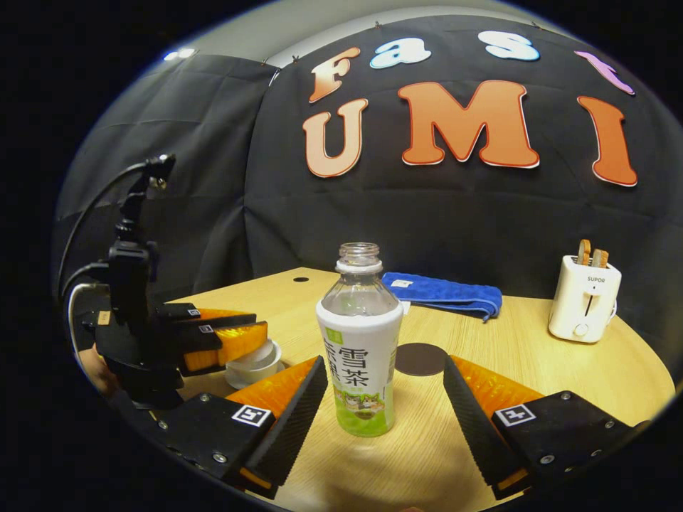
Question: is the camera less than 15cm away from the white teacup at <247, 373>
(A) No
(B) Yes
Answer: A

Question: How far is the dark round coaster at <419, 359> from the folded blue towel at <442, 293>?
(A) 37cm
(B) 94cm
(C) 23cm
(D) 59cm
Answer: C

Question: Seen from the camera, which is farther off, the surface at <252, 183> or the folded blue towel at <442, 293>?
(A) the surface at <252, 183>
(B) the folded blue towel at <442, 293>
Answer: A

